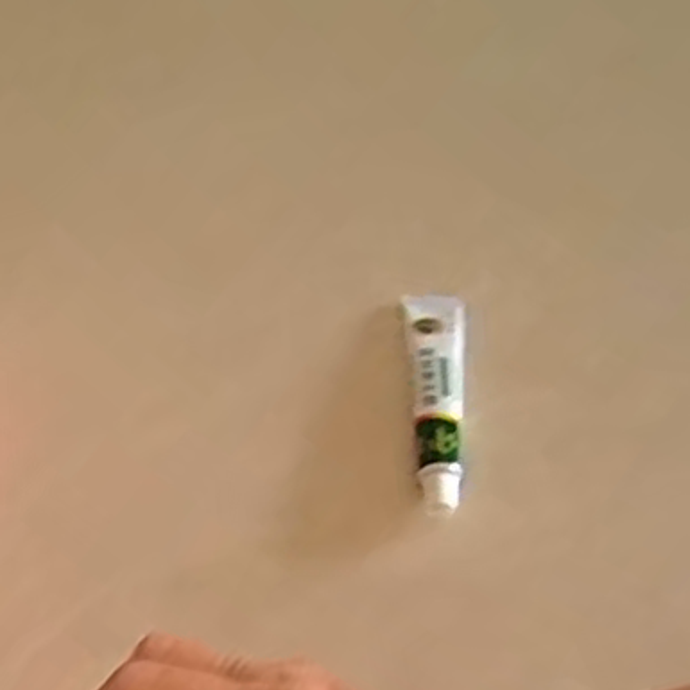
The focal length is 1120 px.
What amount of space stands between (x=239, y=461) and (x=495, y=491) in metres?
0.114

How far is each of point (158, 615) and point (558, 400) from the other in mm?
208

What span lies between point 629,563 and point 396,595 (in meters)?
0.110

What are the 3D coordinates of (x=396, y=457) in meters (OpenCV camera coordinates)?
(0.023, 0.050, 0.484)

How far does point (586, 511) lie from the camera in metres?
0.497

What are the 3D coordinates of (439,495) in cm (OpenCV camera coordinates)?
(4.0, 6.4, 47.0)

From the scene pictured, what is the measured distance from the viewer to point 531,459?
0.505 meters

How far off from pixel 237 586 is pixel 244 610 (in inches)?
0.42

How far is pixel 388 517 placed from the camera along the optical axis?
0.467 m

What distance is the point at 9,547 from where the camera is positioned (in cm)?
46.8

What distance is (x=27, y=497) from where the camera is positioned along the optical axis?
0.485 meters

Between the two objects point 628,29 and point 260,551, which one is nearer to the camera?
point 260,551

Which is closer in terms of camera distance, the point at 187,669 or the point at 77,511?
the point at 187,669

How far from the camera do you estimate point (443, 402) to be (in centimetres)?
49.7

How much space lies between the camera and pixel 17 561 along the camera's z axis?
1.524 feet

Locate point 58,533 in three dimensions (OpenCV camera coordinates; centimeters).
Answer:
(-12.2, 8.1, 47.2)

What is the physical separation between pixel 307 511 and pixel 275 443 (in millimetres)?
38

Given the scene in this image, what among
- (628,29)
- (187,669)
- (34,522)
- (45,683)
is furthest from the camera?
(628,29)

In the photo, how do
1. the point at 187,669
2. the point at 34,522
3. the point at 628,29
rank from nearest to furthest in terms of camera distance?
the point at 187,669 < the point at 34,522 < the point at 628,29

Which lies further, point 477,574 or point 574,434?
point 574,434

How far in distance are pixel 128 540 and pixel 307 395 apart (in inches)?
4.04

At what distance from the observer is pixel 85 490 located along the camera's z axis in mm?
486

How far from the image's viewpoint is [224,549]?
1.535 feet
